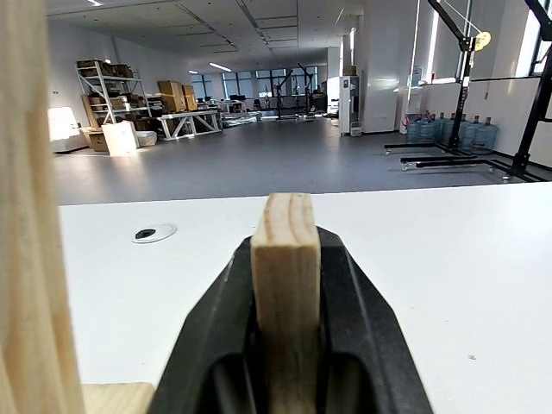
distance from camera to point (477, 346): 7.3 inches.
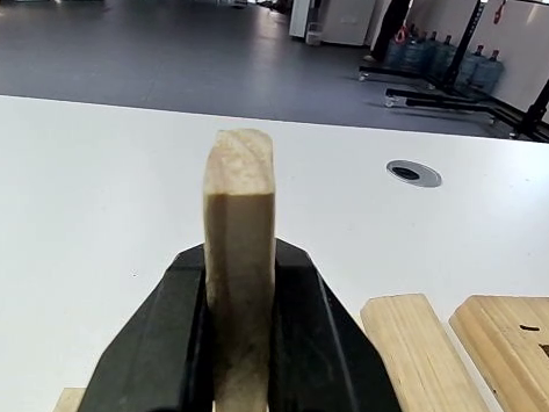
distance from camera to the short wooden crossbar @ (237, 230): 2.4 inches.
